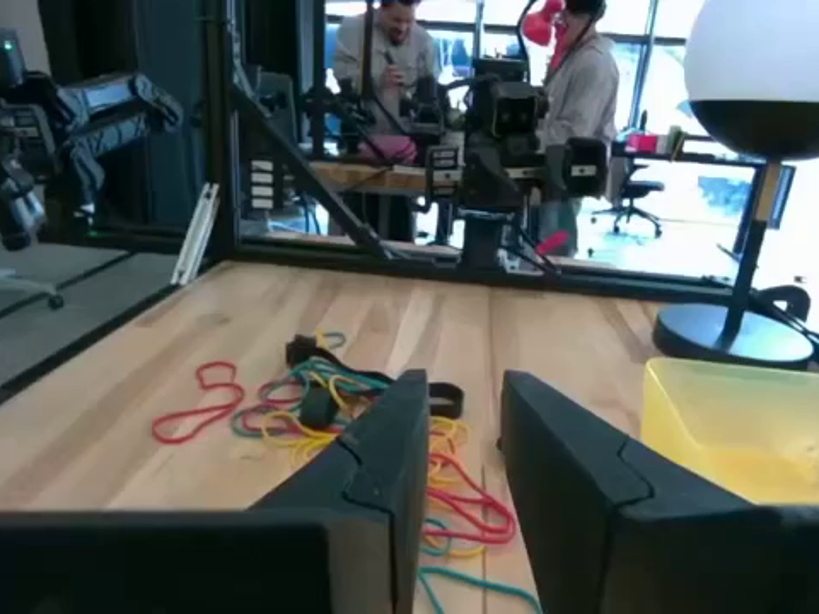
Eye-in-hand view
does the gripper need to shift left to line up with the translucent yellow bin at (797, 437)
Answer in JSON.
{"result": false}

Distance the end effector must still advance to draw even with the translucent yellow bin at (797, 437)? Use inches. Answer in JSON.
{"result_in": 10.5}

